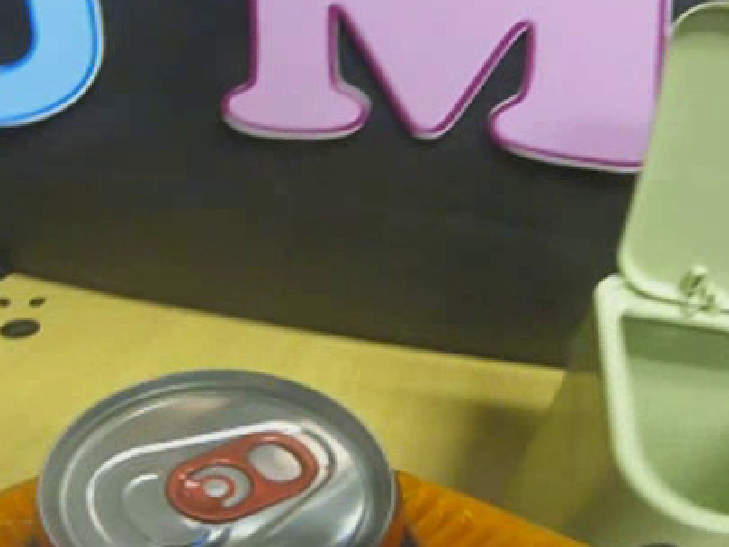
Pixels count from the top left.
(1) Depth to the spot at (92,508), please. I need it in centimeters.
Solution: ~8.3 cm
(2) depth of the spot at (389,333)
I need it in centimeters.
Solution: ~67.2 cm
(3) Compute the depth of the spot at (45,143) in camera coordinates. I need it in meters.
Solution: ~0.522 m
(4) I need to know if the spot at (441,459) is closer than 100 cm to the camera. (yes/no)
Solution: Yes
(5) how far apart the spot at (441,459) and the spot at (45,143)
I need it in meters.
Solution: ~0.559 m
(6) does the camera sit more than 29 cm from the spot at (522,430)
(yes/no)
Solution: Yes
